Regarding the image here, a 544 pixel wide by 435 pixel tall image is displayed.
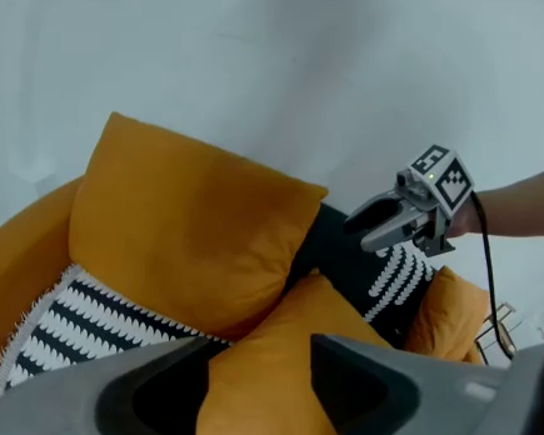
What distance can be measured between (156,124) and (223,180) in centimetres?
30.2

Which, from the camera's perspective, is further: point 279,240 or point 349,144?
point 349,144

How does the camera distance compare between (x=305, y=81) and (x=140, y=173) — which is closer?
(x=140, y=173)

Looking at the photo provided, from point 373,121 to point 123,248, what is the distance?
2.067 feet

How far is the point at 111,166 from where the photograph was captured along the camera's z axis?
0.319m

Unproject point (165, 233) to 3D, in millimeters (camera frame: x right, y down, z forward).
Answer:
(-200, 25, 325)

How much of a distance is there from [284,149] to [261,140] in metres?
0.059

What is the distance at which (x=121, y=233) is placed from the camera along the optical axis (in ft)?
1.033

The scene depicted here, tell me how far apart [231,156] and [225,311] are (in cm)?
31.1

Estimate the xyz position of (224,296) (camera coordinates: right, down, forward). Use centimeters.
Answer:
(-9.3, 15.4, 33.9)

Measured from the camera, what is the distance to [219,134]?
46.0cm

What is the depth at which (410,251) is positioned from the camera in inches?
21.89

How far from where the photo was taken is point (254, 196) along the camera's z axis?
1.157 ft

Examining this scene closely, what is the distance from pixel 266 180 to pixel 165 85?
37.0cm

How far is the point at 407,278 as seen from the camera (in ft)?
1.713

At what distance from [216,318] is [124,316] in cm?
20.8

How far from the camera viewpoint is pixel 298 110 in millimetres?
429

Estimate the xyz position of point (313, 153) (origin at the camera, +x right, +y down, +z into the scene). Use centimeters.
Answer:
(10.3, -16.4, 47.2)

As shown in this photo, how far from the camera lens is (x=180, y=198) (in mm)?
329

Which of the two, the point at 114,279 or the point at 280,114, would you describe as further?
the point at 280,114

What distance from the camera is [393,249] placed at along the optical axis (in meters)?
0.522
